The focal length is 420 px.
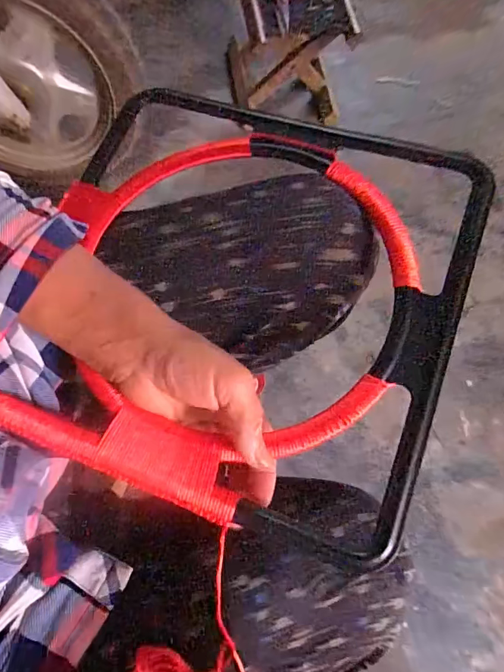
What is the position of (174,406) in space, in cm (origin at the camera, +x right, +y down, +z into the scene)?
(-5.7, 5.0, 29.1)

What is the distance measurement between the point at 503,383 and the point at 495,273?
0.786 ft

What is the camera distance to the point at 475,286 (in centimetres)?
87.0

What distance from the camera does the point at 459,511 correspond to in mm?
705

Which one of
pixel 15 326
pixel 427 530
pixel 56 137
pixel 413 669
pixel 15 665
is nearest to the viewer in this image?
pixel 15 665

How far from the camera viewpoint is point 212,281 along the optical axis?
32.8 centimetres

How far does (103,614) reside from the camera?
0.261 meters

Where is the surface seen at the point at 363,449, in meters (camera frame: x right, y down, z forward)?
(0.179, 0.189, 0.705)

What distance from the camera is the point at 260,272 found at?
13.01 inches

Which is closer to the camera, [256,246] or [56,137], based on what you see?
[256,246]

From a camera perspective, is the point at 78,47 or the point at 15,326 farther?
the point at 78,47

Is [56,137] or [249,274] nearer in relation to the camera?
[249,274]

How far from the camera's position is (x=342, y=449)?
714mm

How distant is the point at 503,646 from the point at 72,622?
665 mm

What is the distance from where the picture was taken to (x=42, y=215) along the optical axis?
0.925 feet

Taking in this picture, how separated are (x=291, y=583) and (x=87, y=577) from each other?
0.144 meters

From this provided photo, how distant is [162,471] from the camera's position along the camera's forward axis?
280mm

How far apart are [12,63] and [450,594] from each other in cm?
107.9

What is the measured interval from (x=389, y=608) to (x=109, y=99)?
818 mm

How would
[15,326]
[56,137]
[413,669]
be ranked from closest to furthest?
[15,326] → [413,669] → [56,137]

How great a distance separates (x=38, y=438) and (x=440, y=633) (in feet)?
2.172

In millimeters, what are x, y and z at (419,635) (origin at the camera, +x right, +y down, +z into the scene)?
(243, 442, 626)

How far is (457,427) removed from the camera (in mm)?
746
